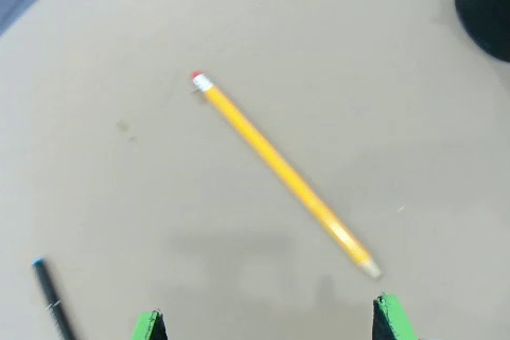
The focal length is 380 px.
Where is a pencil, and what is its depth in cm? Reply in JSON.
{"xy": [215, 96], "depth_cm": 24.7}
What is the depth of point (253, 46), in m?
0.250
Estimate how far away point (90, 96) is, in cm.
26.4
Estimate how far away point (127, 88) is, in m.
0.260
